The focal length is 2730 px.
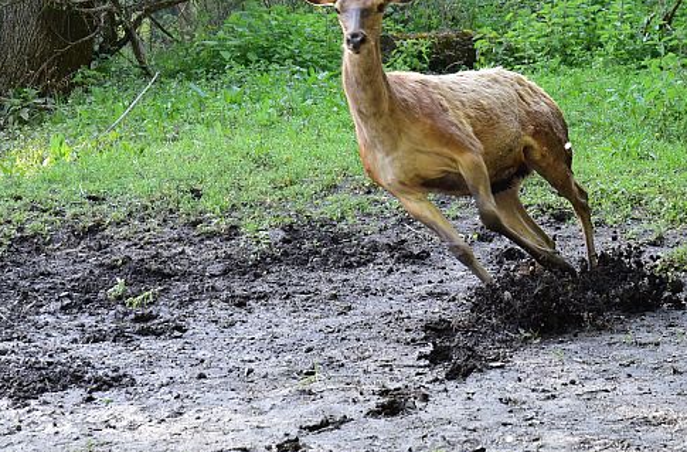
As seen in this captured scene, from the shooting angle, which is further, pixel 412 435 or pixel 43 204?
pixel 43 204

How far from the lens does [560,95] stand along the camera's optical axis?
28.5m

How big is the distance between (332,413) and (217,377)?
1.69 meters

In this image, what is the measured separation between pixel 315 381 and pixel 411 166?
2299mm

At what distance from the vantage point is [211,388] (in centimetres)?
1320

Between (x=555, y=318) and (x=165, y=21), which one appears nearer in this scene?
(x=555, y=318)

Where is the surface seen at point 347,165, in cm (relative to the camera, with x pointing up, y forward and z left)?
(52, 2334, -4)

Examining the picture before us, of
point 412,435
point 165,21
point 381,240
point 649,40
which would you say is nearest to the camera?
point 412,435

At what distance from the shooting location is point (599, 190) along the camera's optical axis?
20.7 metres

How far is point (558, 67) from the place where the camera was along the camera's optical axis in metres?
31.8

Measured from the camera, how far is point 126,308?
16681mm

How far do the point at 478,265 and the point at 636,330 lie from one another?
1.14 meters

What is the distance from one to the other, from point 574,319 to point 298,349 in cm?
148

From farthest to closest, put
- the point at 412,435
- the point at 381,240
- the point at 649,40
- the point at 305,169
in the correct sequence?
the point at 649,40, the point at 305,169, the point at 381,240, the point at 412,435

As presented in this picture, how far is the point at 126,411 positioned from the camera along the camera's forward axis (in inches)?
489

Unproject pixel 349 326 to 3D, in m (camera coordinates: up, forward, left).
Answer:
(-0.56, 15.35, -0.03)

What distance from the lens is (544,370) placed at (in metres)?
12.9

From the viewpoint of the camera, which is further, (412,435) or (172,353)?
(172,353)

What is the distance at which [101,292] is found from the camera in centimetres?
1736

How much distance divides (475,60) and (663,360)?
859 inches

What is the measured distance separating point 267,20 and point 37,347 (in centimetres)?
2068

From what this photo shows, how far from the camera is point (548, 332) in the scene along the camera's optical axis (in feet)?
46.5

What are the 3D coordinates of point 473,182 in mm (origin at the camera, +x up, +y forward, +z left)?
(246, 15318, -730)
